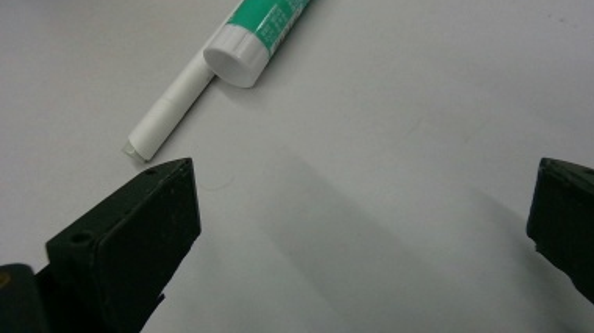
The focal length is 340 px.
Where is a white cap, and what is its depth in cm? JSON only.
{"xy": [235, 53], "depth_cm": 14.2}
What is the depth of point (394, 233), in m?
0.112
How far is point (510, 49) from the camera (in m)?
0.144
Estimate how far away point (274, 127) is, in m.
0.145
